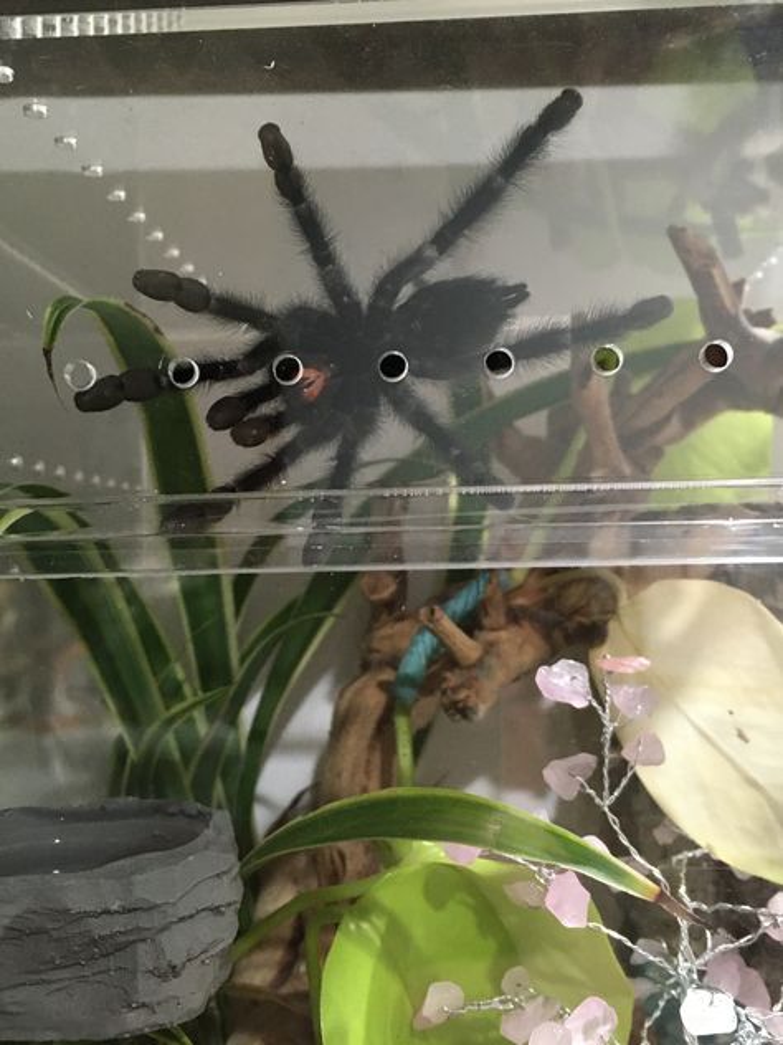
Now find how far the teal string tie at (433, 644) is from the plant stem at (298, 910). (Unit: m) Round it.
0.07 m.
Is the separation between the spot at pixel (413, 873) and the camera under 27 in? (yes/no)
Yes.
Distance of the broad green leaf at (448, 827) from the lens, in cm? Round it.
35 cm.
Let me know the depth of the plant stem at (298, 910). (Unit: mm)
373 mm.
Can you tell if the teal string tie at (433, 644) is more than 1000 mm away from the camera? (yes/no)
No.
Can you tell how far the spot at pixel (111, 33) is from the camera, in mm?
389 mm.
